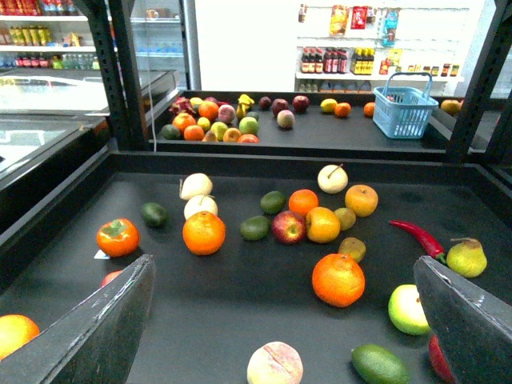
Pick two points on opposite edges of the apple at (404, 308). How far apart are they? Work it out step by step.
Physical size ≈ 8.2 cm
Edges: (397, 287), (413, 334)
Apparent size = sqrt((413 - 397)^2 + (334 - 287)^2) = 50 px
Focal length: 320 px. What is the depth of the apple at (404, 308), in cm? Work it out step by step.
Depth = focal length * physical size / apparent size = 320 * 8.2 / 50 = 52.5 cm
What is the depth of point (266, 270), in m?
0.693
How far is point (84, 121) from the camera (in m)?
1.112
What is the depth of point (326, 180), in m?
0.939
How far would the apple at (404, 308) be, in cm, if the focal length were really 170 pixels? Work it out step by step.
Depth = focal length * physical size / apparent size = 170 * 8.2 / 50 = 27.9 cm
